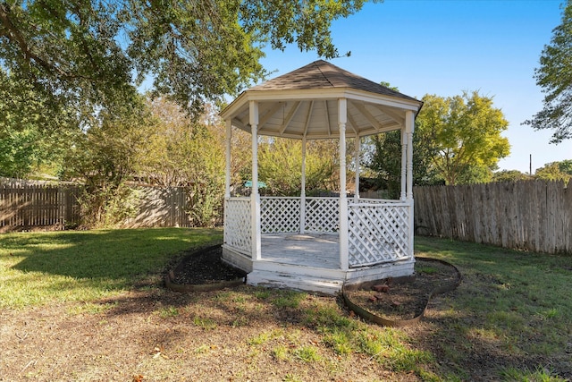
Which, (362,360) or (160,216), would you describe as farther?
(160,216)

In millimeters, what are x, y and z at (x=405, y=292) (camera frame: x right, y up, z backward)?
(1676, -1431, -4453)

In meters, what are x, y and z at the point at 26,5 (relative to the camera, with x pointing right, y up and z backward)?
(-4.79, 3.41, -5.85)

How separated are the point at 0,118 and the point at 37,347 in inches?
355

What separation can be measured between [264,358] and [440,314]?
2.20 metres

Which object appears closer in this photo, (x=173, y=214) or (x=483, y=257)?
(x=483, y=257)

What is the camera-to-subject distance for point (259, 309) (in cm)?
380

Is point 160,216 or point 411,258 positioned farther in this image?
point 160,216

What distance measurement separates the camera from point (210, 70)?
7617 mm

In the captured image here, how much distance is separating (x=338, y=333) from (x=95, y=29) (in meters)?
7.04

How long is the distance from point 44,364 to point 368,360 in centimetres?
273

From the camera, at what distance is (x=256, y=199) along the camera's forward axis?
4.89 metres

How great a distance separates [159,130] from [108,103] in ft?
12.8

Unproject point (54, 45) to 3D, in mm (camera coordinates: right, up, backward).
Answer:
(-5478, 3441, -7488)

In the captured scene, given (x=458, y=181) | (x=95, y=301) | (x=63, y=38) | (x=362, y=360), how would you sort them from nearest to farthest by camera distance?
1. (x=362, y=360)
2. (x=95, y=301)
3. (x=63, y=38)
4. (x=458, y=181)

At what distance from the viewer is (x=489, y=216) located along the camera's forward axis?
27.2 ft

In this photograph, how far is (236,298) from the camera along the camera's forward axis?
4.13m

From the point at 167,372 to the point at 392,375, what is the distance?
1.79 metres

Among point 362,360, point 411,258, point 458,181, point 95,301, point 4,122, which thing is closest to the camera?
point 362,360

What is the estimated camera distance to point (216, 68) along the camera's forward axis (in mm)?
7512

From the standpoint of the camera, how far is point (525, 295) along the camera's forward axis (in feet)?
14.3

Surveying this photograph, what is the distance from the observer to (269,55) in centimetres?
934

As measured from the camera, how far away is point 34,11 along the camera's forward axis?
5.11 metres
